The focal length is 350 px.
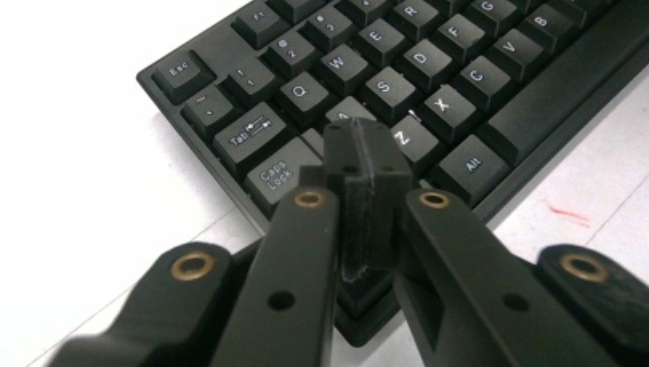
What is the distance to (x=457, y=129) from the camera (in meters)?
0.115

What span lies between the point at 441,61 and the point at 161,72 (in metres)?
0.103

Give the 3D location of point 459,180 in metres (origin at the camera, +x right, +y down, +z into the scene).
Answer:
(0.042, -0.001, 0.108)

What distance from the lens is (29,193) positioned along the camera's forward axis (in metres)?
0.136

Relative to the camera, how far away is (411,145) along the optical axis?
0.369 feet

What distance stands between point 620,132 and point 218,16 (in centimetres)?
18.1

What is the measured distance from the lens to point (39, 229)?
0.129 meters

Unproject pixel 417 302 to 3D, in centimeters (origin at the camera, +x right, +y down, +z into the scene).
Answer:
(1.9, 2.4, 7.0)

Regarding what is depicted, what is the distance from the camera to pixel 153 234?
0.415 ft

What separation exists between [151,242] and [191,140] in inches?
1.56

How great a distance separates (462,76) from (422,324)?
0.296 feet

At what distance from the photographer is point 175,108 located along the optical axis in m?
0.128

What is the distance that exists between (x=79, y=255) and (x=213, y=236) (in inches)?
1.90

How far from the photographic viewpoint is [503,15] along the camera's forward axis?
131 millimetres

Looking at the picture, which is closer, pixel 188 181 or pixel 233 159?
pixel 233 159

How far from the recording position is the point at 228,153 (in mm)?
115

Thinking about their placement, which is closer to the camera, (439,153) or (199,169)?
(439,153)

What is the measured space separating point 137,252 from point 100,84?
0.084 metres

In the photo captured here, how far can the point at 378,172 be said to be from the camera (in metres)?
0.073

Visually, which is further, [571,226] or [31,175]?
[31,175]

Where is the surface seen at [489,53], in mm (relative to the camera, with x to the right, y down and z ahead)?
(61, -48, 128)
